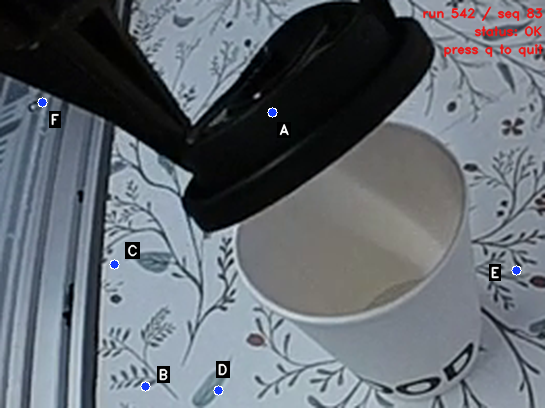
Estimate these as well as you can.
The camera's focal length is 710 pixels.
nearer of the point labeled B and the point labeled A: the point labeled A
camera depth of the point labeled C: 17.3 inches
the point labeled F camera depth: 23.2 inches
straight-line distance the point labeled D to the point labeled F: 13.4 inches
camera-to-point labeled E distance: 12.9 inches
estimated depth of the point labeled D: 14.0 inches
